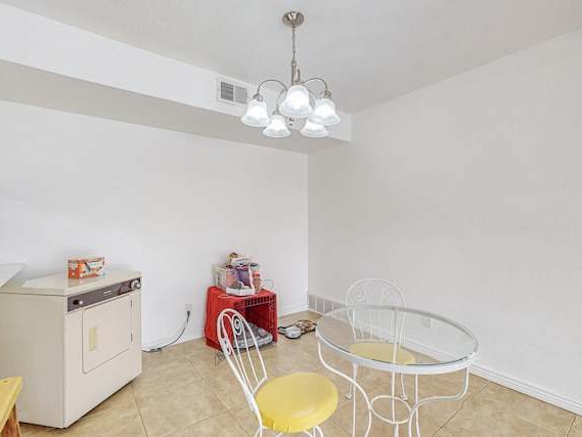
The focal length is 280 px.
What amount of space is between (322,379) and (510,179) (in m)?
1.97

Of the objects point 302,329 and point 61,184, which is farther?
point 302,329

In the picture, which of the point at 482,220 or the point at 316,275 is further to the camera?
the point at 316,275

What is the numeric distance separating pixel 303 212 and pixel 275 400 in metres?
2.76

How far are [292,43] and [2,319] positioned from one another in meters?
2.58

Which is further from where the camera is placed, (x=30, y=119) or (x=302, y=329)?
(x=302, y=329)

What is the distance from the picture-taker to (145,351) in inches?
103

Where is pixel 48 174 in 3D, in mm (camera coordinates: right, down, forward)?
(-1971, -356, 2260)

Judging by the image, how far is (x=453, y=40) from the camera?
1923 mm

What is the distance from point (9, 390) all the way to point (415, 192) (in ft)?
9.61

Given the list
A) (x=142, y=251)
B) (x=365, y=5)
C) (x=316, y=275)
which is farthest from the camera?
(x=316, y=275)

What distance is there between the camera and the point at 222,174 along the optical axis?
3148 mm

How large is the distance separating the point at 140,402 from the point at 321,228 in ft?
8.35

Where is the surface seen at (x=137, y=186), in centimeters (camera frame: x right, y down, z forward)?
(-146, -30, 264)

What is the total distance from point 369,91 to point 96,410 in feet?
11.0

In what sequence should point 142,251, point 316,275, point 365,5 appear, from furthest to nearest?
point 316,275 → point 142,251 → point 365,5

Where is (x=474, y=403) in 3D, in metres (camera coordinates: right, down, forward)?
(1.27, 1.29, 1.92)

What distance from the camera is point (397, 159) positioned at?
2.80 metres

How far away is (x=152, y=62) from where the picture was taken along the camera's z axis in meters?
2.05

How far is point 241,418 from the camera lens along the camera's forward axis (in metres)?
1.78

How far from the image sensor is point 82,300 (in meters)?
1.75

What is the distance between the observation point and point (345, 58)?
6.97 feet

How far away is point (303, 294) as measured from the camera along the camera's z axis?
3.83m
